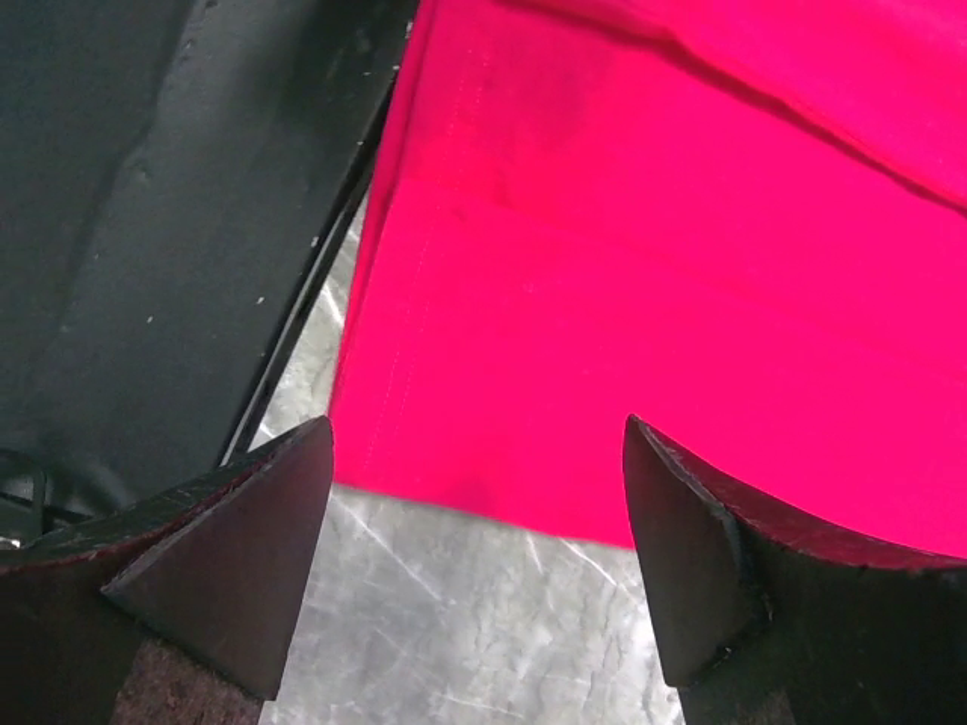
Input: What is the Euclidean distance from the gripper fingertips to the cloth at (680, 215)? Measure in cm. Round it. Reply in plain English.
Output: From the fingertips, the distance to the cloth at (680, 215) comes to 12 cm.
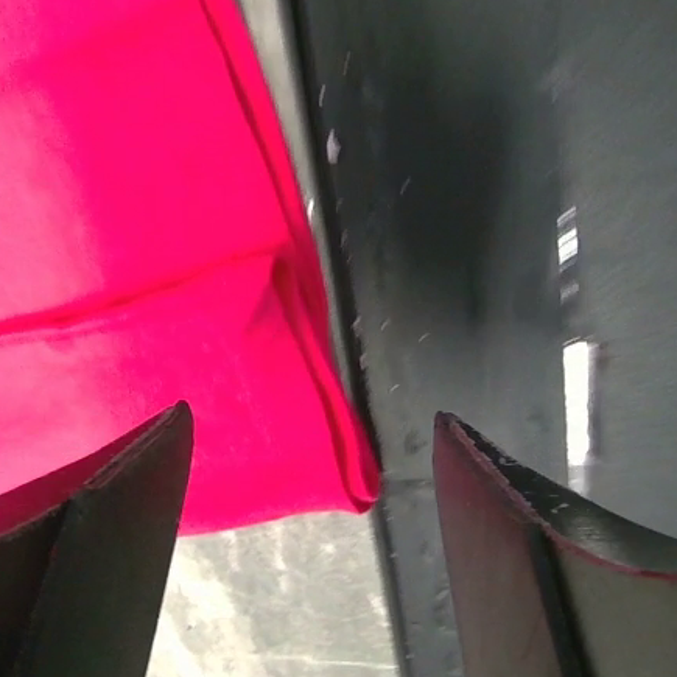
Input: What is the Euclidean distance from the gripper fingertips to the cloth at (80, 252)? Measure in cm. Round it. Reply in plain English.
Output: From the fingertips, the distance to the cloth at (80, 252) comes to 10 cm.
